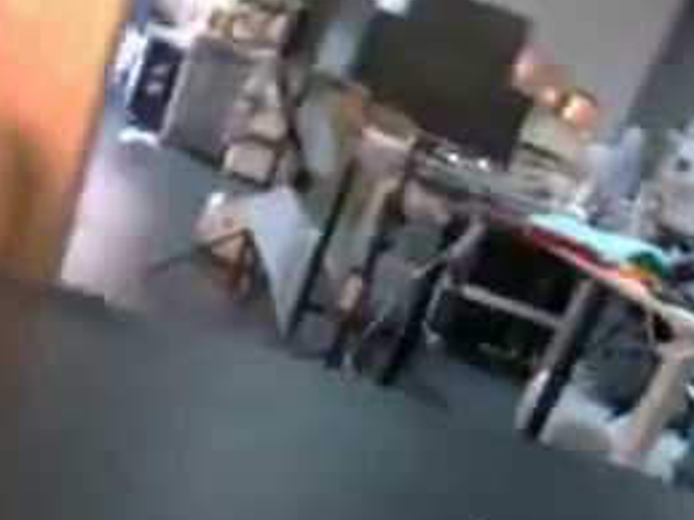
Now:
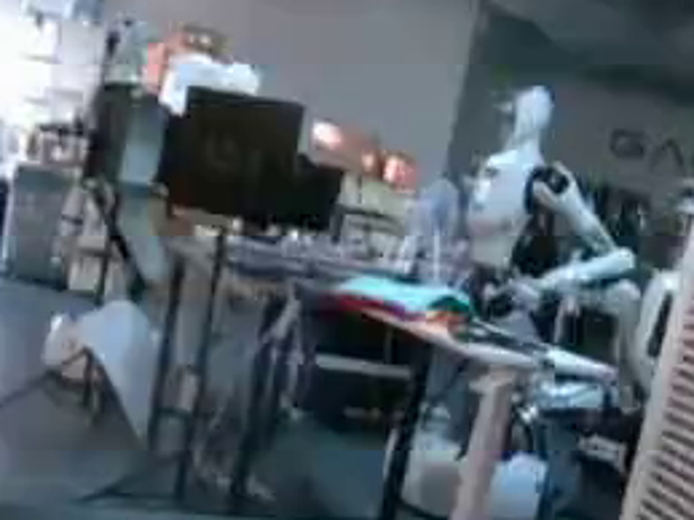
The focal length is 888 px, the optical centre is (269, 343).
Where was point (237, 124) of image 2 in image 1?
[458, 29]
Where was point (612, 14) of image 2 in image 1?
out of view
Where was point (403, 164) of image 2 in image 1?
[587, 105]
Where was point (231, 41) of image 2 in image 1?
out of view
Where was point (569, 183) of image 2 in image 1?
out of view
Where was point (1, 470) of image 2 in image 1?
hidden
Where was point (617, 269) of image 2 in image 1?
out of view
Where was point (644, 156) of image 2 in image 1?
out of view
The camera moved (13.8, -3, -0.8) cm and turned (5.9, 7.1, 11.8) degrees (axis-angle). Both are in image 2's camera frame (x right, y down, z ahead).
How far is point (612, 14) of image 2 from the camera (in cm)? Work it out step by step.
Match in image 1: out of view, so can't triangulate
Depth ~ 710.5 cm
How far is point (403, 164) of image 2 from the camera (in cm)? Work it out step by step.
Match in image 1: (587, 105)
Lens distortion: small
With the camera's turn undone = (587, 105) rotated by (-5.9, -7.1, -11.8) degrees = (420, 161)
Shift in x = 420 - 403 = 17 px
Pixels from centre = 420 - 269 = 151 px
Depth = (focal length * move right - pixels from centre * move ahead) / shift = (888 * 13.8 - 151 * (-0.8)) / 17 = (12254.4 - (-120.8)) / 17 = 12375.2 / 17 = 728.0 cm
